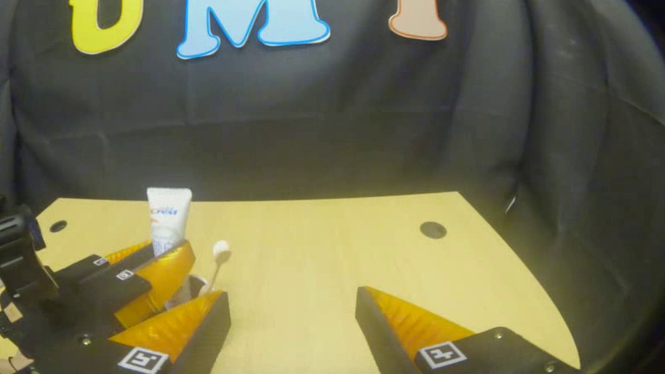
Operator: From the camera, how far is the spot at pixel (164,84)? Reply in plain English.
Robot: From the lens, the spot at pixel (164,84) is about 510 mm away.
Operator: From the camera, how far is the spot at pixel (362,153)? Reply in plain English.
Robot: From the lens, the spot at pixel (362,153) is about 624 mm away.
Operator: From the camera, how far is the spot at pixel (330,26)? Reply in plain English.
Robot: From the lens, the spot at pixel (330,26) is about 475 mm away.
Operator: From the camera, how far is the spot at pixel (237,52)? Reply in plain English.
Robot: From the lens, the spot at pixel (237,52) is about 494 mm away.
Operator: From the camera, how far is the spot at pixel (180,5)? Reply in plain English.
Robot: From the lens, the spot at pixel (180,5) is about 426 mm away.
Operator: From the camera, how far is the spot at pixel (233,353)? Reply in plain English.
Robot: From the lens, the spot at pixel (233,353) is about 246 mm away.
